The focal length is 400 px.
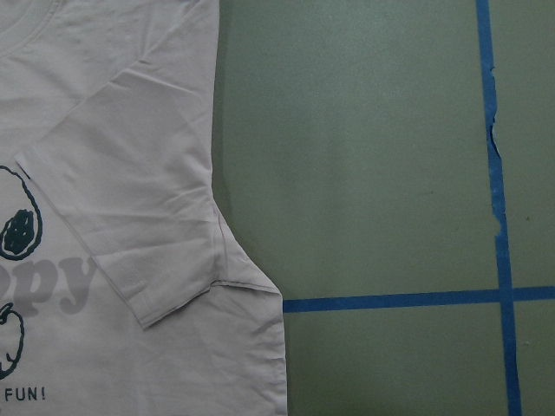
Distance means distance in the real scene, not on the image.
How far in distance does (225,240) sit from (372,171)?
126 millimetres

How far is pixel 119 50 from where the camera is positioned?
326 millimetres

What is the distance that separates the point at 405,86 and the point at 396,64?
0.019 meters

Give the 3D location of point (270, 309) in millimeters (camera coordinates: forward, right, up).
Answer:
(308, -6, -79)

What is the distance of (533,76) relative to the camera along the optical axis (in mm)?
314

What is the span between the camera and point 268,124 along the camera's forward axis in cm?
31.9

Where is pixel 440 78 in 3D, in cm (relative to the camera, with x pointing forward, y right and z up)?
(31.7, 12.8, 10.1)

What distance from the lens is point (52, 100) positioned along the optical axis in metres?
0.326

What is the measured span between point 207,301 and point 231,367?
0.178ft

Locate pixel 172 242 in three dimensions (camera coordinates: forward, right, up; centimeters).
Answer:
(31.3, -8.3, -2.8)

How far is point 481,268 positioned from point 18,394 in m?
0.372

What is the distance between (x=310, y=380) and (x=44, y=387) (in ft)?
0.678

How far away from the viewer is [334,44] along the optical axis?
322 mm

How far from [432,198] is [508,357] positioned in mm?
133

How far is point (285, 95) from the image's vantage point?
320 mm

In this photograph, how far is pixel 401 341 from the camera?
0.305 metres

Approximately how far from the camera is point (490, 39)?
0.317 m

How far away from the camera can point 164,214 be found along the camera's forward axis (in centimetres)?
31.5
